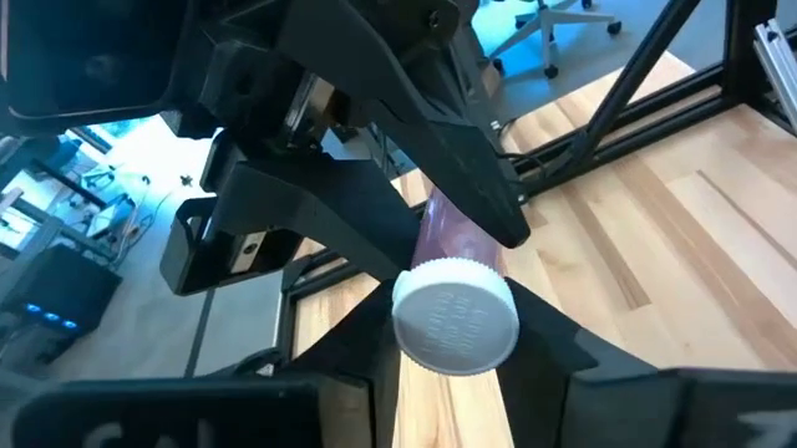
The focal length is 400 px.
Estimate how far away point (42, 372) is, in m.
2.819
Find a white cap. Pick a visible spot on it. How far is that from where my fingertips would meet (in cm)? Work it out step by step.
Where the fingertips would meet: at (439, 298), depth ≈ 11.0 cm
White cap: at (455, 312), depth ≈ 7.8 cm
Ahead = object depth − fingertip depth = 7.8 − 11.0 = -3.2 cm
Right of the fingertips ≈ 0.0 cm
Down from the fingertips ≈ -0.3 cm
Distance = √(ahead² + right² + down²) = √((-3.2)² + 0.0² + (-0.3)²) = 3.2 cm
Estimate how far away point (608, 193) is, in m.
0.539
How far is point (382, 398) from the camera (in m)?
0.071
